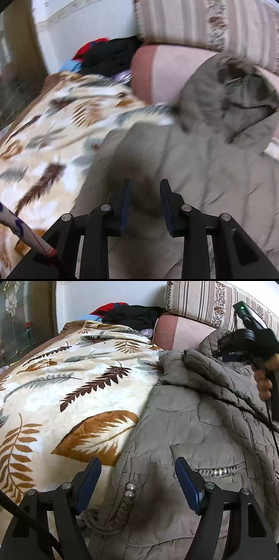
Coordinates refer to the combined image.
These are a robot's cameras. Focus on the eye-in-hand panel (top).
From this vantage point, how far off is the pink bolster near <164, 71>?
Approximately 372 mm
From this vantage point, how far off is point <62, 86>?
Approximately 549 mm
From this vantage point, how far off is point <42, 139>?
Approximately 350 mm
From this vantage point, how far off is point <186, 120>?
Approximately 274 mm
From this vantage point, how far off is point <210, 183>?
Approximately 159 mm
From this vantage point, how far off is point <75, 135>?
Approximately 339 mm
